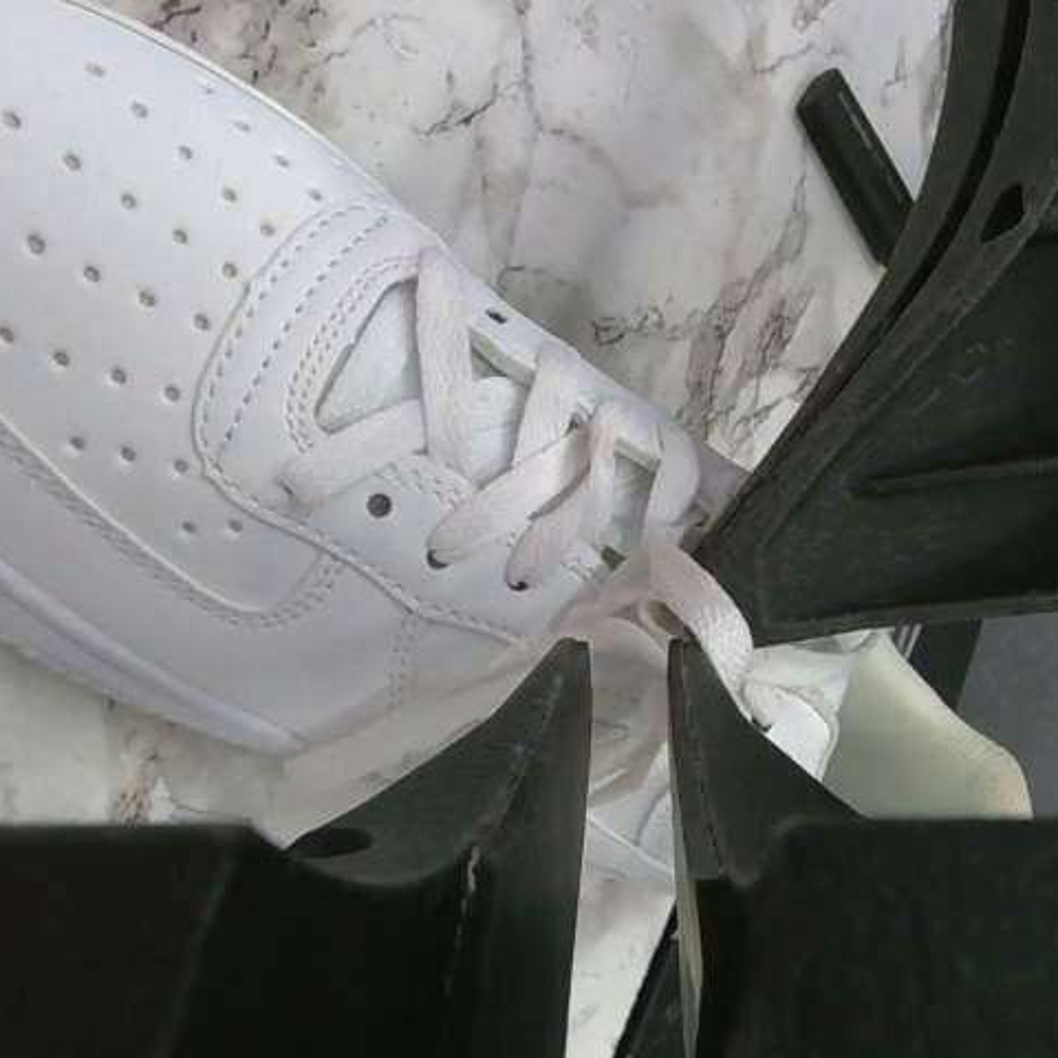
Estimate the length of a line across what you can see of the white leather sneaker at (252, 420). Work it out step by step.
True span ≈ 10.1 cm
Edge pixels: (57, 666), (413, 219)
Span in the image = √((413 − 57)² + (666 − 219)²) = 571 px
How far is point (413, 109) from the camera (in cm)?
23.2
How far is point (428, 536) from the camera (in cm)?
15.8
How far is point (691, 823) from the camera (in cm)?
8.4
